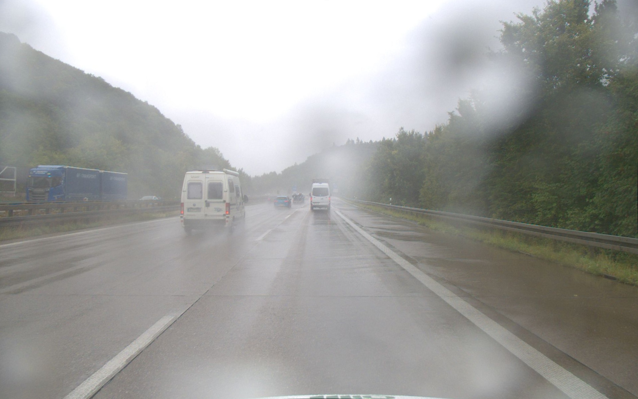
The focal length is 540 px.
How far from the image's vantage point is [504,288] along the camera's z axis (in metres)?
9.38

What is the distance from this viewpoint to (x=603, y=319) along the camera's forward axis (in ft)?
22.9

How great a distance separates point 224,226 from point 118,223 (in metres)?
10.9

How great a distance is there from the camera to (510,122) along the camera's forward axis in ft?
80.8

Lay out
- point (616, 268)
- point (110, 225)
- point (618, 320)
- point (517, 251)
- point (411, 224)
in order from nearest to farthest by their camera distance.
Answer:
point (618, 320)
point (616, 268)
point (517, 251)
point (110, 225)
point (411, 224)

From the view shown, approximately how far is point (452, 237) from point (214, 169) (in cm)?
1012

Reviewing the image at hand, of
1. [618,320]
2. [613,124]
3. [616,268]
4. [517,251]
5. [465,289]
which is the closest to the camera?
[618,320]

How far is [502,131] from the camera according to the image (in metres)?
29.4

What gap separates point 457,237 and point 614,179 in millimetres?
6049

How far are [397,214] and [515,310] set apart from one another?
31.9 meters

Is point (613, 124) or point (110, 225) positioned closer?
point (613, 124)

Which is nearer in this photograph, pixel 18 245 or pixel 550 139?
pixel 18 245

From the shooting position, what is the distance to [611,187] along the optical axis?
17282 mm

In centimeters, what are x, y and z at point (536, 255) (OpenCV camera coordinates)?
(551, 146, 1392)

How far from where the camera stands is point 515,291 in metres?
9.05

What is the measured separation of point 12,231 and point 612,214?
20.9 m

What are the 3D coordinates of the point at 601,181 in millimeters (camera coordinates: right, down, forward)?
(10162, -507, 19647)

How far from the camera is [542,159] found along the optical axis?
78.6ft

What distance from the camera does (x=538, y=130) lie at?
78.1 feet

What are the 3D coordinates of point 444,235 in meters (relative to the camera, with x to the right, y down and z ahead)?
(5.35, 1.67, 23.96)

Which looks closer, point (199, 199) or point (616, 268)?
point (616, 268)

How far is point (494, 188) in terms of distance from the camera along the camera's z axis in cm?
2994

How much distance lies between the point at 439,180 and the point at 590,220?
80.8 feet
